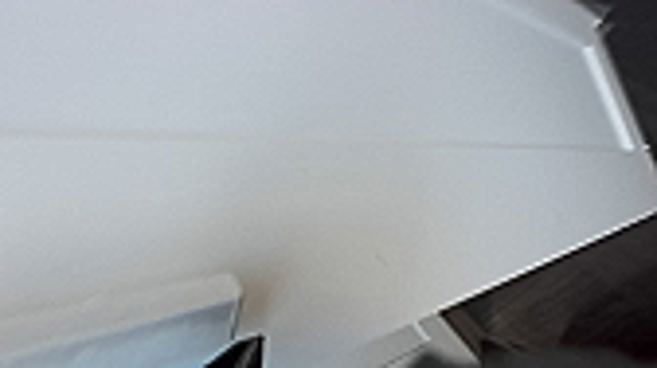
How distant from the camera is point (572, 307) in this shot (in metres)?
0.759

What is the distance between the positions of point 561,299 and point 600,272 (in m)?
0.106

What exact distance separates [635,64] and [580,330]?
56.5cm

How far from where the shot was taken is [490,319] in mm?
906

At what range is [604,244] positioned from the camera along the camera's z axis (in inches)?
27.96

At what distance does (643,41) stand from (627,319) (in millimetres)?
548

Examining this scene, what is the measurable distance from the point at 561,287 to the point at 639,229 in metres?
0.198

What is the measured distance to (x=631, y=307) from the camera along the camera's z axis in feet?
2.233

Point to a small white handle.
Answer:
(612,99)

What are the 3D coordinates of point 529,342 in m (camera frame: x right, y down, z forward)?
(0.519, 0.383, 0.836)

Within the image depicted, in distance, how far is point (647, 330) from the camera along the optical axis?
0.665 metres

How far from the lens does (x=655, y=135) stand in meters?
0.643

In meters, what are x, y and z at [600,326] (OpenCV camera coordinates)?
(0.599, 0.298, 0.722)

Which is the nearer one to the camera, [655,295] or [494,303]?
[655,295]

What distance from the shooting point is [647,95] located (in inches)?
25.39

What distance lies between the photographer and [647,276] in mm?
660
